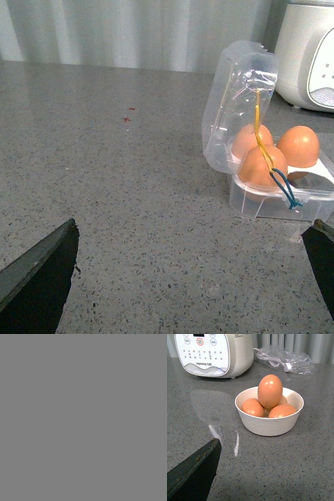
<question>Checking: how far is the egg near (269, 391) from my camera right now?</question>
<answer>~25.3 cm</answer>
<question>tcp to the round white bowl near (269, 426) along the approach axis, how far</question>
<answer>~11.7 cm</answer>
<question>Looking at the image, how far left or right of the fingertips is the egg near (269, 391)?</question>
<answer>left 0.7 cm</answer>
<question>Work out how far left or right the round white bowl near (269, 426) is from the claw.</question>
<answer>left 0.9 cm</answer>
